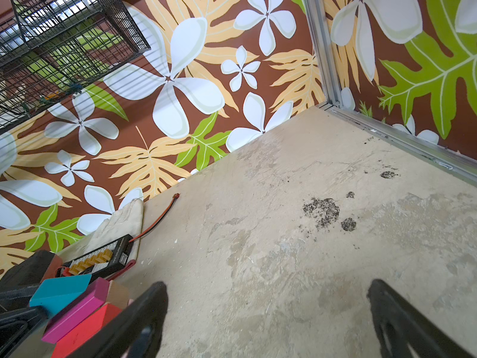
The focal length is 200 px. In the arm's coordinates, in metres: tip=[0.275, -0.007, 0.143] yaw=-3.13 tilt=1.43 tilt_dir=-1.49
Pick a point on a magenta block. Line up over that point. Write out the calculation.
Magenta block: pixel (77, 309)
Where the gripper would land: below the picture
Offset right in the picture ≈ -0.242 m
Offset up in the picture ≈ 0.054 m
Picture right, in the arm's axes = (cos(yaw), sin(yaw)) = (cos(-3.13), sin(-3.13)) = (-1.000, -0.012)
Picture up, in the arm's axes = (-sin(yaw), cos(yaw)) = (0.012, -1.000)
Move = offset right × picture right + offset up × picture up = -0.242 × (-1.000, -0.012) + 0.054 × (0.012, -1.000) = (0.243, -0.051) m
Target = tip + move = (0.275, -0.007) + (0.243, -0.051) = (0.518, -0.058) m
Distance to move = √(0.243² + (-0.051)²) = 0.248 m
Already lined up (within 0.02 m)? 0.248 ≥ 0.02, so no
